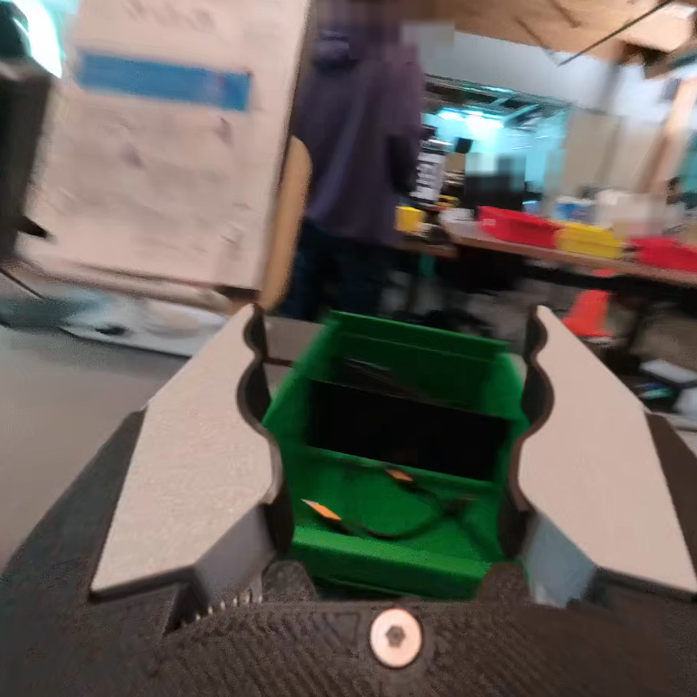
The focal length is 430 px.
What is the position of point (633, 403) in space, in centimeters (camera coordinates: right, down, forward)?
(6.0, 1.1, 8.4)

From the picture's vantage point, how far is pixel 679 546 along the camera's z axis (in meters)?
0.059

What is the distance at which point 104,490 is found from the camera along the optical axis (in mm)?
76

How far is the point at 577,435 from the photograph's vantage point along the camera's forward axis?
3.05 inches

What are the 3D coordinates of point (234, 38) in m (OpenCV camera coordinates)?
(-0.140, -0.392, 0.550)

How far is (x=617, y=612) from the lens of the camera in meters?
0.053

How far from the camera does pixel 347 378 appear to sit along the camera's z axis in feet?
1.608

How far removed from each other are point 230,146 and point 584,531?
1.868 ft

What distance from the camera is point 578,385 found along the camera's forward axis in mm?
89

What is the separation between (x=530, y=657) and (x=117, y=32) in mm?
726

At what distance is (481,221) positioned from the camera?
2.000 m

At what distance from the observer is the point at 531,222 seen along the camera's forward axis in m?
1.721

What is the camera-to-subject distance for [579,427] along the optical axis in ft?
0.260

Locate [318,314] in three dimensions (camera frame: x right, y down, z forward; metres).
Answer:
(-0.098, -0.125, 1.548)
